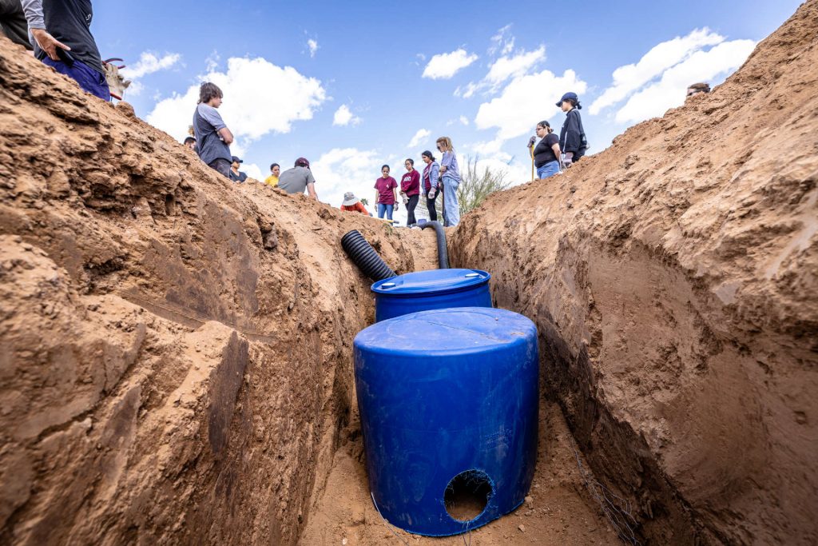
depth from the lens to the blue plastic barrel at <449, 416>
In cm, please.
Approximately 127.8 cm

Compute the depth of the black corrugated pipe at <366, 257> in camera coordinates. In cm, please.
Approximately 239.0 cm

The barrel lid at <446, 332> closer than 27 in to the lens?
No

